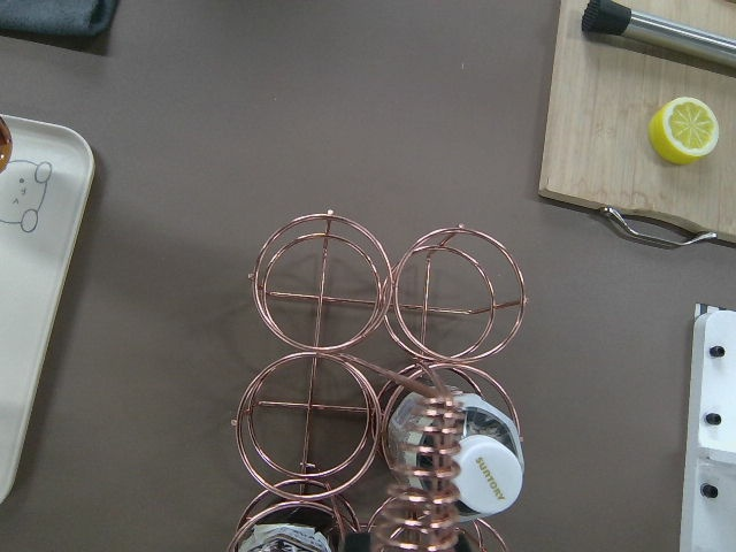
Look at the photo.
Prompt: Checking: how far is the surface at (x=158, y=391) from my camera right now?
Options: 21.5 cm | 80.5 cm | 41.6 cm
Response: 41.6 cm

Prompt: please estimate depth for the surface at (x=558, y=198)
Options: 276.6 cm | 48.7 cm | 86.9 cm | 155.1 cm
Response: 48.7 cm

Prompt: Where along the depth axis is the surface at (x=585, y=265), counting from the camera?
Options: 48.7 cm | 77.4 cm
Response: 48.7 cm

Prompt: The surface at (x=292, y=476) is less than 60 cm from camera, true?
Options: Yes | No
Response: Yes

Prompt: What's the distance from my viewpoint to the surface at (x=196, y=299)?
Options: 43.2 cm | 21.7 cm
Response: 43.2 cm

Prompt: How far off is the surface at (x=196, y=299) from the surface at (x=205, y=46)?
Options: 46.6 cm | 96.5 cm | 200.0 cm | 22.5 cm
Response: 22.5 cm

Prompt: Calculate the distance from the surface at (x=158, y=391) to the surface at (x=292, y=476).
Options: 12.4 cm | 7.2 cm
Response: 12.4 cm

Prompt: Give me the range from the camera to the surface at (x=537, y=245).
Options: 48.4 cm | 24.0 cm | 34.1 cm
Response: 48.4 cm

